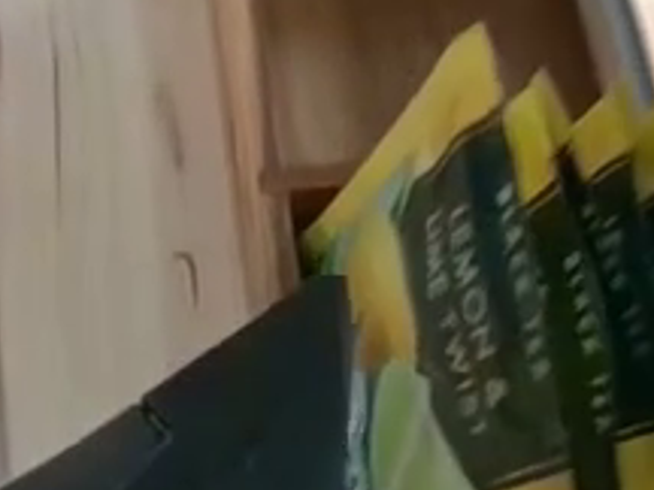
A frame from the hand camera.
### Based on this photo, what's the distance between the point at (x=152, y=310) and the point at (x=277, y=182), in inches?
2.1

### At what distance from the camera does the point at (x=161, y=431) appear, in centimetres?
7.4

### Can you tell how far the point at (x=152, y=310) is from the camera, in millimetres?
214

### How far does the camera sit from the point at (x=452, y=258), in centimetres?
13.5

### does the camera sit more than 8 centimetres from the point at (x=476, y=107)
yes

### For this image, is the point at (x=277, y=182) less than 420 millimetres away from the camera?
yes

